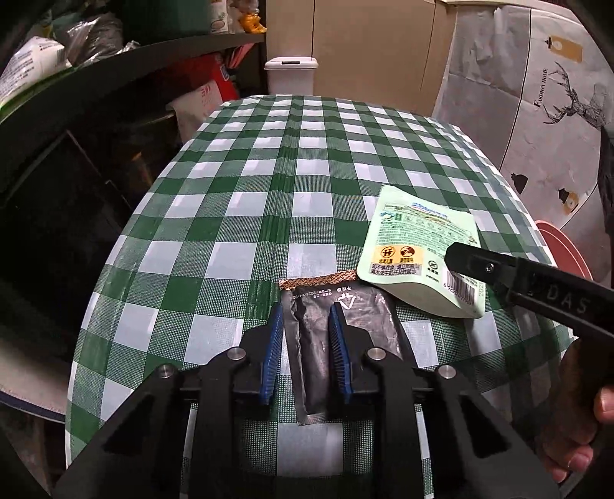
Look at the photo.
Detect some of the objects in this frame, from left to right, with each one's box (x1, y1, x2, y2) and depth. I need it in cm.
red bag: [155, 53, 239, 101]; 42.9 cm
white plastic package: [167, 80, 223, 144]; 38.0 cm
white plastic bin: [265, 57, 318, 95]; 68.5 cm
black plastic pouch: [280, 271, 416, 425]; 13.5 cm
light green pouch: [357, 186, 486, 318]; 15.2 cm

